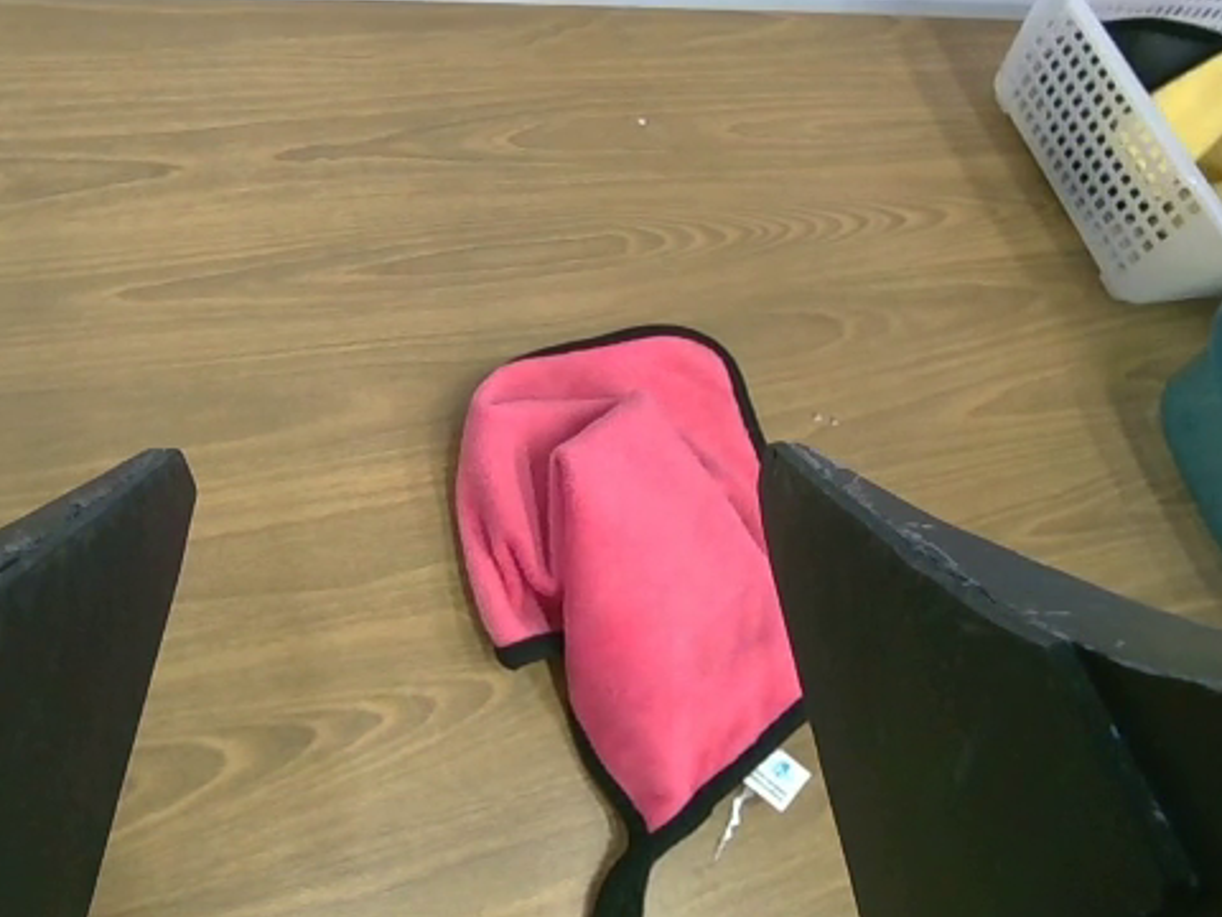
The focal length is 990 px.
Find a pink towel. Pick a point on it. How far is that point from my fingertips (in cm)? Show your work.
Where the fingertips would meet: at (467, 457), depth ≈ 14.9 cm
Pink towel: at (607, 472), depth ≈ 42.7 cm
Ahead = object depth - fingertip depth = 42.7 - 14.9 = 27.8 cm
Right of the fingertips ≈ 5.7 cm
Down from the fingertips ≈ 4.0 cm
Total distance = √(ahead² + right² + down²) = √(27.8² + 5.7² + 4.0²) = 28.7 cm
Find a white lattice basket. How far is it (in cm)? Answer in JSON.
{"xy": [1162, 233], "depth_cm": 59.2}
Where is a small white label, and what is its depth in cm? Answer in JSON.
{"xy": [782, 778], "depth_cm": 41.6}
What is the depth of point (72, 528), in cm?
10.8
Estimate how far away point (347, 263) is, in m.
0.51
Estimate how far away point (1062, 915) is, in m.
0.07
